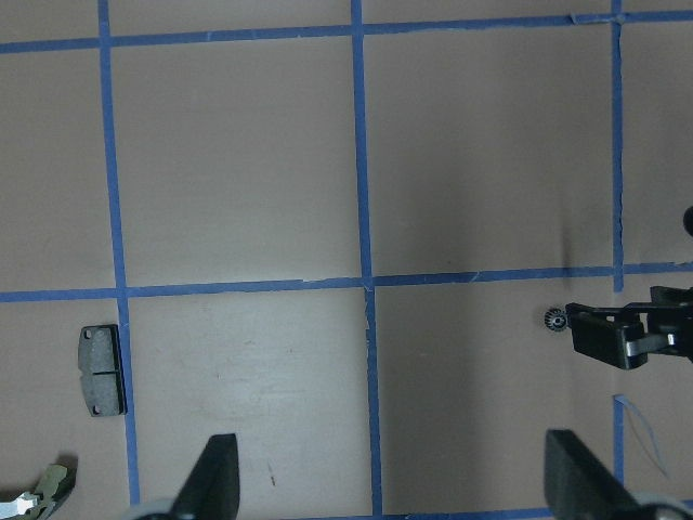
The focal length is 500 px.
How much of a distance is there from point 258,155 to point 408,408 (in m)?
0.287

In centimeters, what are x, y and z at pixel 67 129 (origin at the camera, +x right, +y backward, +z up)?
(-26.9, -47.9, 12.7)

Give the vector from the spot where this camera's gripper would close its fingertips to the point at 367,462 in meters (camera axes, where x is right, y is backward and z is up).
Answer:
(0.006, -0.339, -0.141)

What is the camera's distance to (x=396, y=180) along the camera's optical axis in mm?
481

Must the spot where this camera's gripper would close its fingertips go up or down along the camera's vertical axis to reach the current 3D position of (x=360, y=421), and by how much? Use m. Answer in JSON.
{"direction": "down", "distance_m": 0.101}

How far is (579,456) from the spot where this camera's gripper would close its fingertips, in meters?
0.057

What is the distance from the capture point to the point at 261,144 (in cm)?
47.9

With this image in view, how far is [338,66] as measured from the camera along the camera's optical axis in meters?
0.475

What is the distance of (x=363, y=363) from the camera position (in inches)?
19.41

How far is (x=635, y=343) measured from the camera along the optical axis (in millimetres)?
334

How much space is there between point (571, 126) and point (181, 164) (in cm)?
37.3

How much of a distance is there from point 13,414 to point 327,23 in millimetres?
490

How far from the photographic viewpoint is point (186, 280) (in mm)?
488

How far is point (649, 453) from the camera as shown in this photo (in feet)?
1.632

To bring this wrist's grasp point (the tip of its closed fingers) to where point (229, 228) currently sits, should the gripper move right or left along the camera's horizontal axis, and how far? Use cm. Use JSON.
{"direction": "left", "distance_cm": 12.9}

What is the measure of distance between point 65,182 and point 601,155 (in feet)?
1.687

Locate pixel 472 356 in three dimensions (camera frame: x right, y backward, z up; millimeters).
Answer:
(121, -492, -93)

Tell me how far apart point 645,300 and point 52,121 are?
1.960 ft

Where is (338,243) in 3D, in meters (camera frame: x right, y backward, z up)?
(-0.011, -0.485, 0.018)

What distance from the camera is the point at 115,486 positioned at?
0.501 metres

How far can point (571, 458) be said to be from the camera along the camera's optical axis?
0.418 ft

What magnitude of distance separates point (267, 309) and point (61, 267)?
0.205 m
